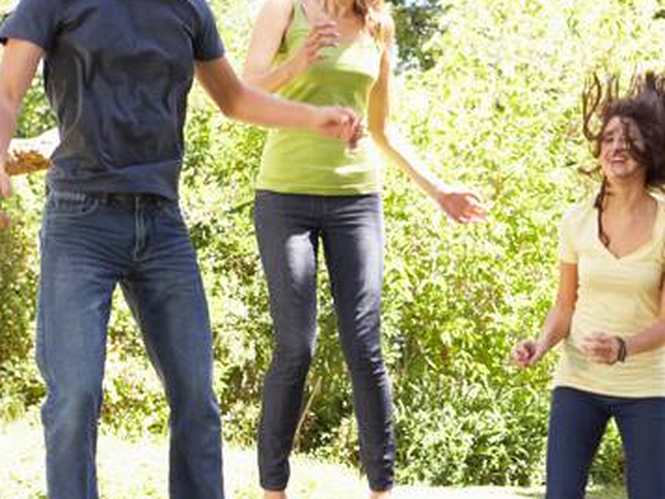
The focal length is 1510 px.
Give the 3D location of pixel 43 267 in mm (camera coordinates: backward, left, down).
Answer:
(-2847, 533, 33)

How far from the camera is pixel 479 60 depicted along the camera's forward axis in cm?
1032

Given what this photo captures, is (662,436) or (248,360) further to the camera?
(248,360)

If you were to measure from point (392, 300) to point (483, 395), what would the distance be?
0.85 metres

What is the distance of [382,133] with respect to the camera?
3758 millimetres

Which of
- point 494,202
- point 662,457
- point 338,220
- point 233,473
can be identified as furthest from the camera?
point 494,202

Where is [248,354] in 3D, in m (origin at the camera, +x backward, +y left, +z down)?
(-10.44, 0.57, 0.72)

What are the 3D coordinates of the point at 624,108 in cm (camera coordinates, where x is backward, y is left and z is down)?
(-298, -58, -28)

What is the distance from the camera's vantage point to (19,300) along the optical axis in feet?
36.4

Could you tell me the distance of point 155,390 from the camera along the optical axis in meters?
10.2

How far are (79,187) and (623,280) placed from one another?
1037 millimetres

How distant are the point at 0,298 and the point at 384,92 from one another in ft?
25.8

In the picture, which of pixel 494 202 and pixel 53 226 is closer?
pixel 53 226

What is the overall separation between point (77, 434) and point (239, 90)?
76 centimetres

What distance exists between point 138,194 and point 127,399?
294 inches

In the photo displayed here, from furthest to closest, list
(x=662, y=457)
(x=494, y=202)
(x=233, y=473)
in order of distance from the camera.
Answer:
1. (x=494, y=202)
2. (x=233, y=473)
3. (x=662, y=457)

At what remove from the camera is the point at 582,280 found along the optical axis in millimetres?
2937

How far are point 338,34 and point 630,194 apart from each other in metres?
0.80

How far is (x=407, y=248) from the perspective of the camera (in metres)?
9.87

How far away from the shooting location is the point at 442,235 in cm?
973

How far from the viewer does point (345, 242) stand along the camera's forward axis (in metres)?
3.51

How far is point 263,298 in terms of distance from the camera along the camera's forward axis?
1075cm

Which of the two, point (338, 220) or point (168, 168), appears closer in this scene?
point (168, 168)
